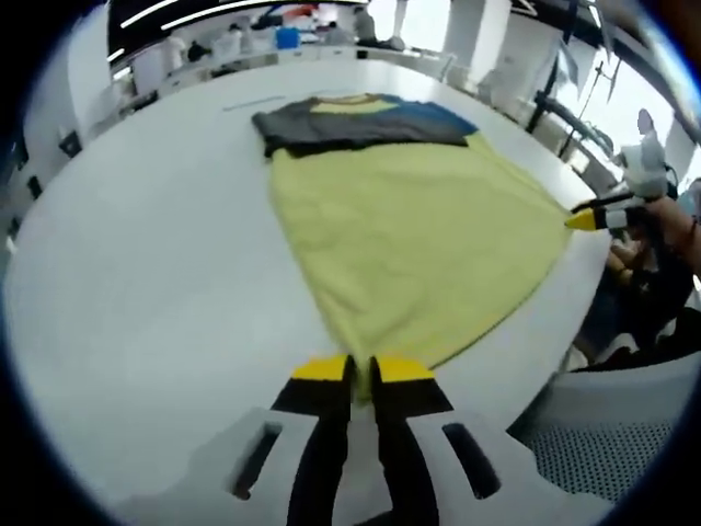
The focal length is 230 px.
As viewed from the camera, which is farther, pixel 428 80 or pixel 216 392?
pixel 428 80

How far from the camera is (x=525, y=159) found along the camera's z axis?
0.325 metres

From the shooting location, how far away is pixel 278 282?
0.142 meters

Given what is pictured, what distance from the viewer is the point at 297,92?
1.264 feet

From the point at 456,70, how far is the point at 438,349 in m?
3.707

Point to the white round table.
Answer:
[142, 274]

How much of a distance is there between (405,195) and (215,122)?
352mm

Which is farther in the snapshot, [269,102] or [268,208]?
[269,102]

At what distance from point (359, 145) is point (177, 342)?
0.851ft

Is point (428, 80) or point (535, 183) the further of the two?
point (428, 80)

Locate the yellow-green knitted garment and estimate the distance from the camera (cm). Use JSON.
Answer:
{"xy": [422, 236], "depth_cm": 17.6}

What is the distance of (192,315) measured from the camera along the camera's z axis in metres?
0.120

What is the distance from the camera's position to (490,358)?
123mm

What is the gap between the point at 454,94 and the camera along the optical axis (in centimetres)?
54.9

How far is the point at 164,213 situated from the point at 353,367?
22.1 centimetres

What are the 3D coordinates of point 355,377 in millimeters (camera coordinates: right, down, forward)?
(-2, 64, 112)

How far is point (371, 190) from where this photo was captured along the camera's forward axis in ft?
0.662

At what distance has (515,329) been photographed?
5.37 inches

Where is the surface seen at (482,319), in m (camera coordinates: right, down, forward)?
(0.084, 0.042, 0.139)
